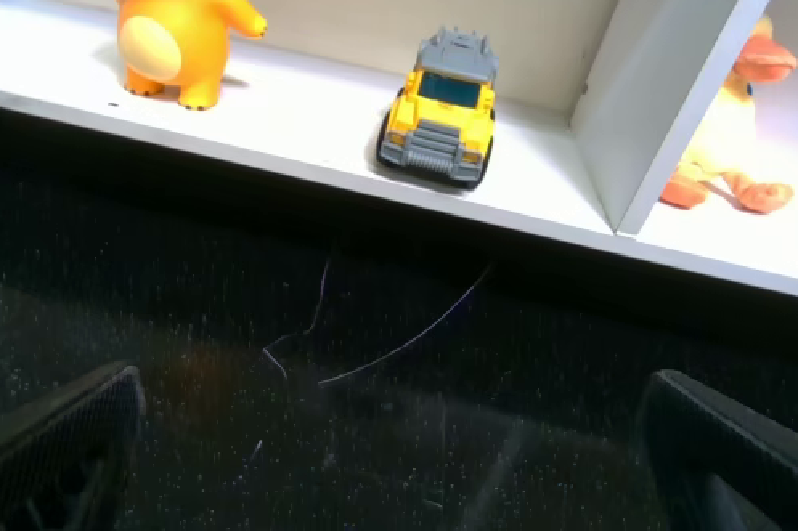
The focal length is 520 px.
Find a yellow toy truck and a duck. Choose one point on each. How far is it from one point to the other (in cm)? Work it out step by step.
Yellow toy truck: at (440, 122), depth ~ 27.2 cm
Duck: at (721, 143), depth ~ 33.4 cm
Difference across the image ~ 19.2 cm
Depth difference = 33.4 - 27.2 = 6.2 cm
Straight-line distance = sqrt(difference across the image**2 + depth difference**2) = sqrt(19.2**2 + 6.2**2) = 20.2 cm
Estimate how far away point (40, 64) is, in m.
0.351
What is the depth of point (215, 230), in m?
0.390
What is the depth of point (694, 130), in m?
0.255
